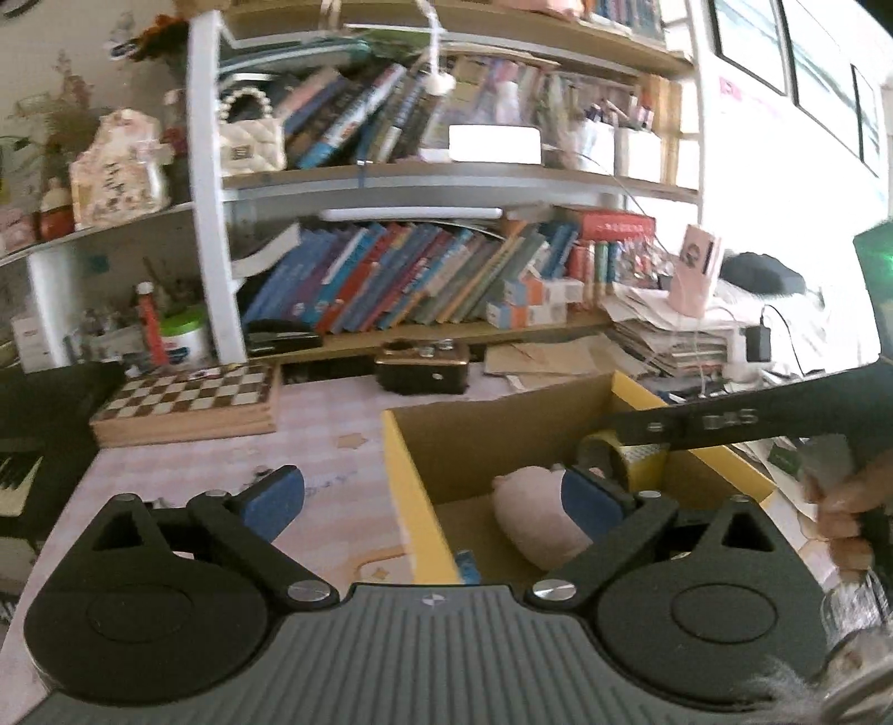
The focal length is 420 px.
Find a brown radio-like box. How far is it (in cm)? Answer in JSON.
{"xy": [407, 366], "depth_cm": 58.7}
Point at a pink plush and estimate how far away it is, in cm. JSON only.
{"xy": [531, 517], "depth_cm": 29.7}
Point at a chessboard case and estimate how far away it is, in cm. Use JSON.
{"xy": [227, 401], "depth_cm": 49.9}
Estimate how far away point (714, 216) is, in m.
0.712
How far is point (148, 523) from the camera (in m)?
0.069
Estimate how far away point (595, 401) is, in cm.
39.3
